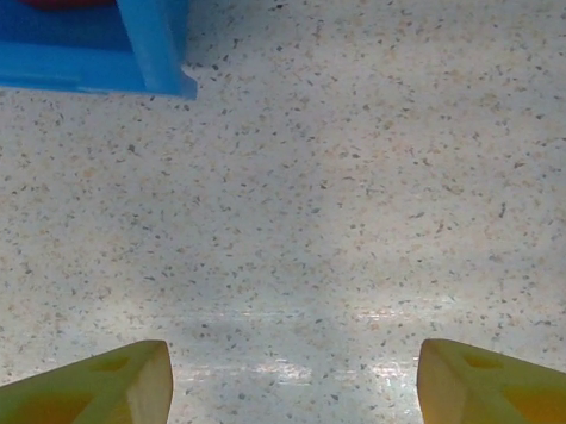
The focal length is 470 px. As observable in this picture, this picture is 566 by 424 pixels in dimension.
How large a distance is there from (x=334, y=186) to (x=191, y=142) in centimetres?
7.6

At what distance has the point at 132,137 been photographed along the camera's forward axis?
236mm

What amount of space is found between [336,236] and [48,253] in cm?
15.2

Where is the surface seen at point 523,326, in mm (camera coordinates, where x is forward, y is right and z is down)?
(247, 127, 61)

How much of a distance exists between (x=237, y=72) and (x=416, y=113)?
0.092 meters

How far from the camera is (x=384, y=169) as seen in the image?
23.5cm

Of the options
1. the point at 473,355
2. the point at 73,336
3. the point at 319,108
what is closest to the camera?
the point at 473,355

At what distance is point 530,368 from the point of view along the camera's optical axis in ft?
0.249

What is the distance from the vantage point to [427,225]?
0.239 meters

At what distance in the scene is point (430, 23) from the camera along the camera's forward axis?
0.732 ft

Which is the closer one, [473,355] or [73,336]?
[473,355]

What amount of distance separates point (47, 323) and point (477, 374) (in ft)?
0.789

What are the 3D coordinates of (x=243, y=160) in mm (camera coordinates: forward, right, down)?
(236, -20, -26)

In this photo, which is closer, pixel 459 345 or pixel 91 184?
pixel 459 345

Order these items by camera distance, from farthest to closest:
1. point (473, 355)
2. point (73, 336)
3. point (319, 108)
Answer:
point (73, 336), point (319, 108), point (473, 355)

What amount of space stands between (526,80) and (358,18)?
8.9 centimetres

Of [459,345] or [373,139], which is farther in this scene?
[373,139]

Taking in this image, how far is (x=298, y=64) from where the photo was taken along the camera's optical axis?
228mm

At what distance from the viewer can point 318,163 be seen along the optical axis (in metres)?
0.236

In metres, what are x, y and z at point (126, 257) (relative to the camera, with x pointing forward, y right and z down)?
(0.246, -0.082, 0.024)

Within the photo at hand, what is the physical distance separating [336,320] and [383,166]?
85 millimetres

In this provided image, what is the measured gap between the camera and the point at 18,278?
24.9 cm

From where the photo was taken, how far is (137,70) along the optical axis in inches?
6.96
